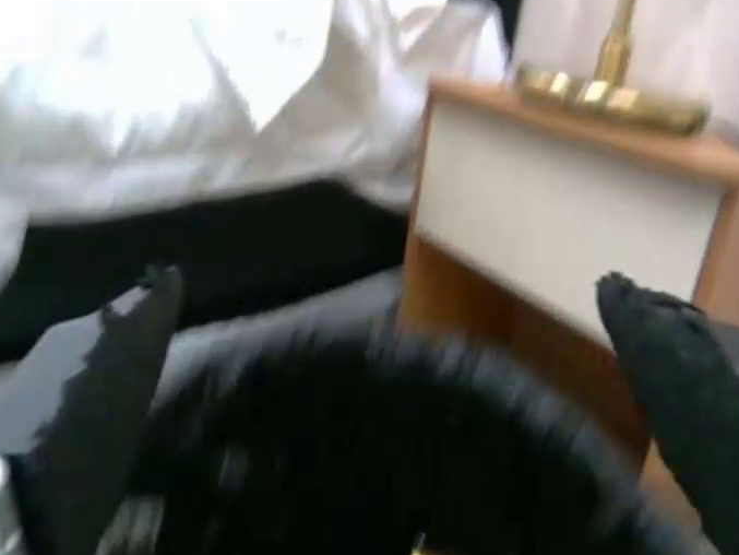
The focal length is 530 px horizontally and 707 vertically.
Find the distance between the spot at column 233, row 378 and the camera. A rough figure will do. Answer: 24 centimetres
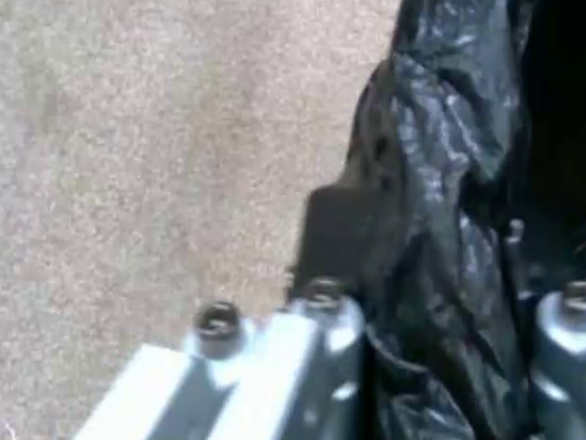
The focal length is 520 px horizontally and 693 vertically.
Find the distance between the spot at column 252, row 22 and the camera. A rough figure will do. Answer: 38 centimetres
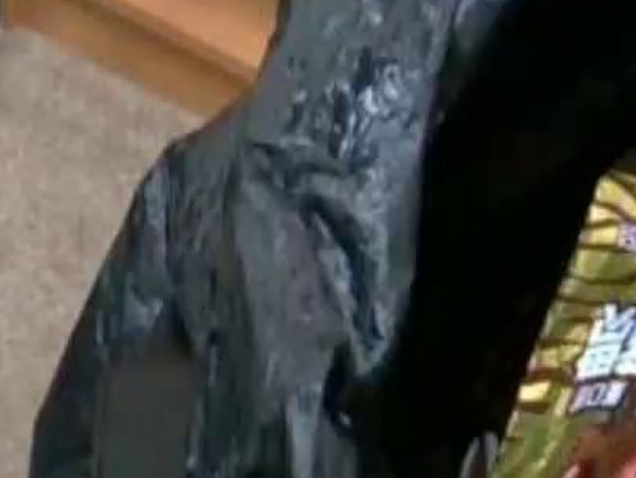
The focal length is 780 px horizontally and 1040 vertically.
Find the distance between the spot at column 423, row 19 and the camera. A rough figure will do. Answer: 12 centimetres
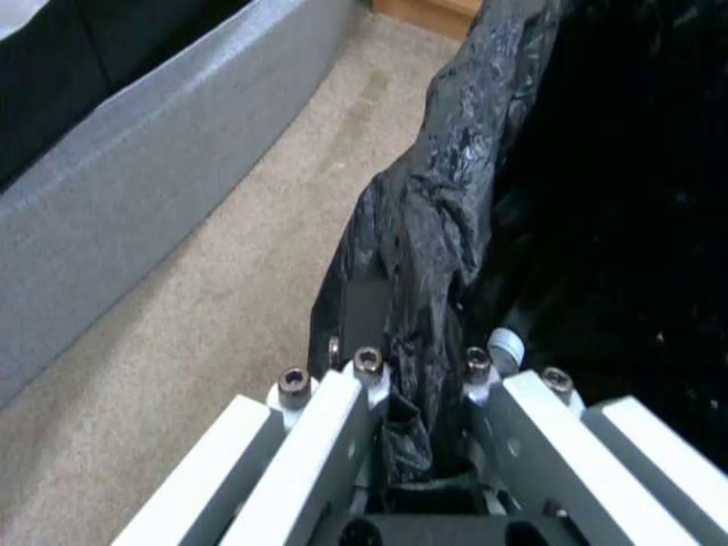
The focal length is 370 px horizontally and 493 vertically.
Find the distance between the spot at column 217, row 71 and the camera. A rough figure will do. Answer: 49 centimetres
